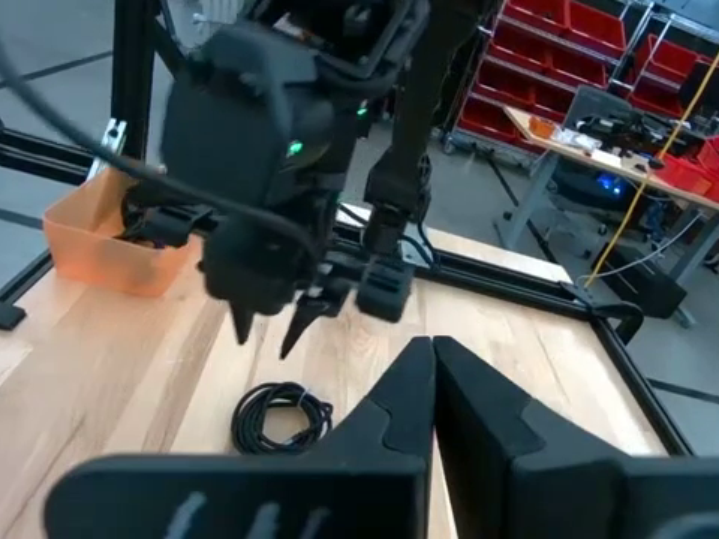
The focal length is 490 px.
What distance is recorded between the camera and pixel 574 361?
646 mm

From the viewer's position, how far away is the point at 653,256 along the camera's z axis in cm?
301.8

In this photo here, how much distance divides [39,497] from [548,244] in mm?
3302

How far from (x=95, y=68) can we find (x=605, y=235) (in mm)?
3801

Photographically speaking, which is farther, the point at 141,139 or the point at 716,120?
the point at 716,120

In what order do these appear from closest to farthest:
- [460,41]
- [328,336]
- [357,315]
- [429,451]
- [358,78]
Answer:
[429,451] < [358,78] < [460,41] < [328,336] < [357,315]

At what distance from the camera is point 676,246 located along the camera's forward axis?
328.7 centimetres

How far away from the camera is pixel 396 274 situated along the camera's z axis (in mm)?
331

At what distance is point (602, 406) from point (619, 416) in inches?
0.85

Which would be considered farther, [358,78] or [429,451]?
[358,78]

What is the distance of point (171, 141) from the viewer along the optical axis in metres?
0.211

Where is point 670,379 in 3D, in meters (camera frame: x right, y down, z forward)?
(1.506, 0.533, 2.261)

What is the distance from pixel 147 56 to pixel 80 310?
30.1 centimetres

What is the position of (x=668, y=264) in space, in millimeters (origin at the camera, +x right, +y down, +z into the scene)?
(2100, -37, 3175)

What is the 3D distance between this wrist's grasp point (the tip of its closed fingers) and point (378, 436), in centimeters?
4.9

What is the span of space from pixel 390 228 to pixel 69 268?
38.5 centimetres

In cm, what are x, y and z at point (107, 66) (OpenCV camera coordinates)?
(-177.9, -143.5, 349.7)

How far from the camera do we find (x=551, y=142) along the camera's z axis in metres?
2.318

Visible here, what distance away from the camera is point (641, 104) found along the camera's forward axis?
411.3 cm

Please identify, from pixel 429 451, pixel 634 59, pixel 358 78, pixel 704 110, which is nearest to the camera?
pixel 429 451

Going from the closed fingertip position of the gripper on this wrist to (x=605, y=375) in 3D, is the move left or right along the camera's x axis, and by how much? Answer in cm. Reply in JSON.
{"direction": "right", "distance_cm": 31.9}

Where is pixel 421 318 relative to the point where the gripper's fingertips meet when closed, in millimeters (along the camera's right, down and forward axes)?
(66, 44, 522)

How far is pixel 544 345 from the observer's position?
2.165 feet

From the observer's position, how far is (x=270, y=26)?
239 mm

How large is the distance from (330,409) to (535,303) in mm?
423

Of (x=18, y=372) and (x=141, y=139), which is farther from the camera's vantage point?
(x=141, y=139)

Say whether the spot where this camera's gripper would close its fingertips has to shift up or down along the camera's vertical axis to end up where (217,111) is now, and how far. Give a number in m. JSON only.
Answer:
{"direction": "up", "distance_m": 0.084}
